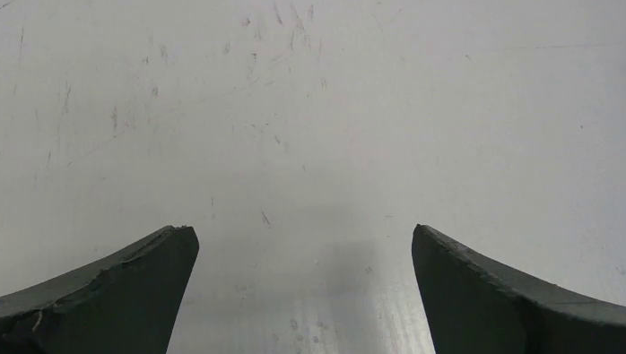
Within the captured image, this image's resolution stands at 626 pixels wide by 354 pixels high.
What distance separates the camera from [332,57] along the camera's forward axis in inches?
9.88

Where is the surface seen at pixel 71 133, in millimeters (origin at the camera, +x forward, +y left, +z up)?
(220, 140, 25)

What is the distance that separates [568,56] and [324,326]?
0.23m

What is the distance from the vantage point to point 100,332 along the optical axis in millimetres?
83

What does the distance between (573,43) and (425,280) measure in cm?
22.5

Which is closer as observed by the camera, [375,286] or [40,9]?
[375,286]

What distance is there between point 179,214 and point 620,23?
316mm

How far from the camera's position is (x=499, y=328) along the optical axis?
85 mm

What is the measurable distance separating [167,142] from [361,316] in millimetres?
144

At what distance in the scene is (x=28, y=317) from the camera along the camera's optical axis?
62mm

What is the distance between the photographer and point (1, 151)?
213 mm

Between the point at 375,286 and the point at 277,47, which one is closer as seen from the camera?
the point at 375,286

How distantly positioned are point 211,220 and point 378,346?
10.8 centimetres

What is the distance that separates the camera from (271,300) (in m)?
0.20

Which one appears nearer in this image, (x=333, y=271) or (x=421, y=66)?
(x=333, y=271)

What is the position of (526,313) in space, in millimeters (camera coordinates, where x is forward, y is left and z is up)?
(75, -41, -26)

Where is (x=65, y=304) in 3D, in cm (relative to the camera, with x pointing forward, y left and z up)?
(7.2, 4.8, -2.5)

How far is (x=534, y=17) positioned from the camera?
0.885 feet

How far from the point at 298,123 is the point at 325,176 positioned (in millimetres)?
37

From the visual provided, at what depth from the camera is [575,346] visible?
2.44 inches

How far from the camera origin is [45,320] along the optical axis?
6.5 centimetres
